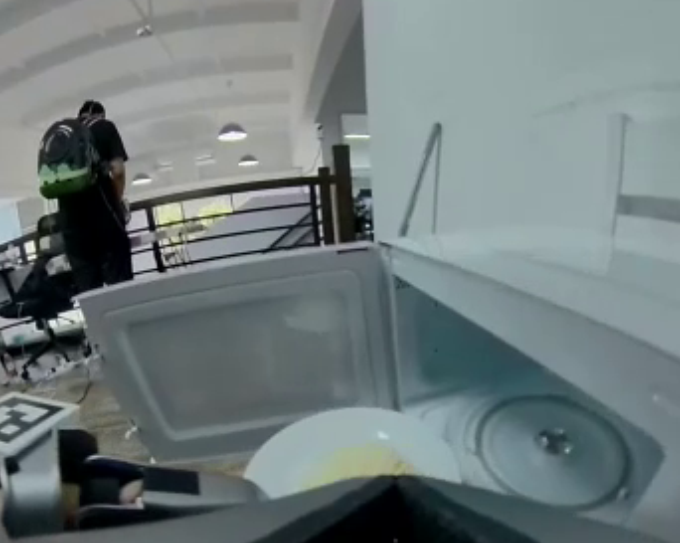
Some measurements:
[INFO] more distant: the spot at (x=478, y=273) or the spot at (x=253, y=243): the spot at (x=253, y=243)
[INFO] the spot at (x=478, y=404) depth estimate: 32cm
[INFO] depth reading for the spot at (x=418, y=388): 35cm
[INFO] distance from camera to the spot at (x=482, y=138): 63cm
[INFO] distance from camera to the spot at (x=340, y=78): 308cm
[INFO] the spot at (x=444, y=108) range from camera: 78cm
